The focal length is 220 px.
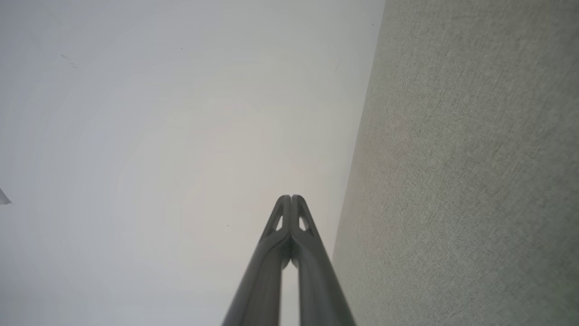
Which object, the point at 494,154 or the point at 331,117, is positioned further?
the point at 331,117

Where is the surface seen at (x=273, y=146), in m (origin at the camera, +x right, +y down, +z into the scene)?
(-0.038, -0.039, 0.578)

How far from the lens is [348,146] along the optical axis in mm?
619

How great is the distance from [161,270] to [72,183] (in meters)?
0.396

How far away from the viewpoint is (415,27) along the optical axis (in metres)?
0.215

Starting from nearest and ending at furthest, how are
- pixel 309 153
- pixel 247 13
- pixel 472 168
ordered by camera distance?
pixel 472 168 → pixel 247 13 → pixel 309 153

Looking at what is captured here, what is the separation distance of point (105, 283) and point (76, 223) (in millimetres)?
260

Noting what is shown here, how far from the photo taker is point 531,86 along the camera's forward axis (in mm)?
109

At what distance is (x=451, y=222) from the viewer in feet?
0.539

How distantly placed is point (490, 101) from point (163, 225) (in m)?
0.767

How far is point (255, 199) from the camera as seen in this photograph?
0.644 metres

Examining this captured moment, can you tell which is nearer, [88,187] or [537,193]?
[537,193]

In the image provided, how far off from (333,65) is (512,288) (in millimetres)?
493

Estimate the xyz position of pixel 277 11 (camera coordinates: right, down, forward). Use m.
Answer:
(-0.024, -0.314, 0.459)

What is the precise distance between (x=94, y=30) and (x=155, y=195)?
1.326 ft

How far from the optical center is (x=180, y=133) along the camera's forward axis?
0.547m

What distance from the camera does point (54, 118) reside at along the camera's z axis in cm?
48.3

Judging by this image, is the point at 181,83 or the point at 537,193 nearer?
the point at 537,193

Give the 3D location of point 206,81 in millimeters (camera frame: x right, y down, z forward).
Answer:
(-185, -183, 502)

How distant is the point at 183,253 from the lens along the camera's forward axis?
2.400ft

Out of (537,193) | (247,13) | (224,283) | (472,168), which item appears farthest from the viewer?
(224,283)

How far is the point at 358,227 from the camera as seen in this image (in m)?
0.362

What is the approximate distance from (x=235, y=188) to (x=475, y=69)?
1.856 feet
